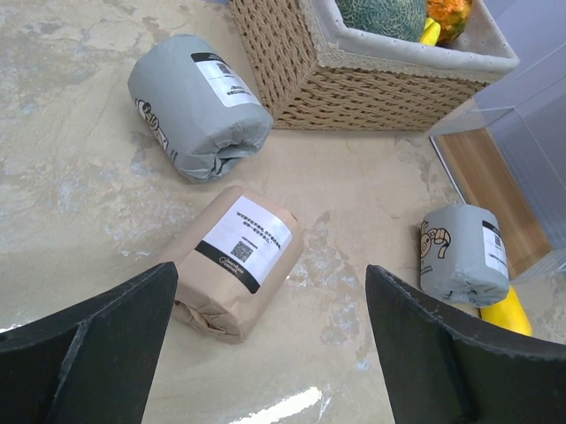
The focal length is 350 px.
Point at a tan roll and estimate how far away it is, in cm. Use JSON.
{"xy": [239, 251], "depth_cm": 27.9}
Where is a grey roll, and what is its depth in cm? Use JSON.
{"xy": [209, 123], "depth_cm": 32.7}
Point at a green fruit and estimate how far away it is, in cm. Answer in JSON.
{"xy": [400, 19], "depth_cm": 38.5}
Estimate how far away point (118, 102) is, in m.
0.39
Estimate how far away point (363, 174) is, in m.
0.54
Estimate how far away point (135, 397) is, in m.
0.11
